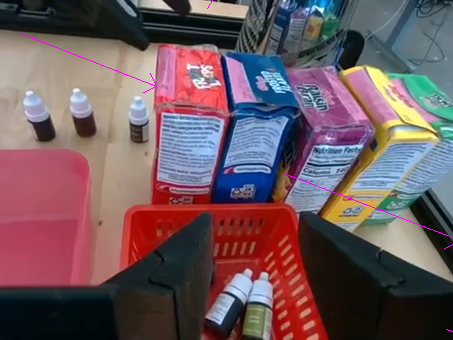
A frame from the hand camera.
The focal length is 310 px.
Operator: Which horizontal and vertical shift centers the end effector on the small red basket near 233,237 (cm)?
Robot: 0.5 left, 6.7 down
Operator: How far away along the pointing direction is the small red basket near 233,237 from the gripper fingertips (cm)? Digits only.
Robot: 9.5
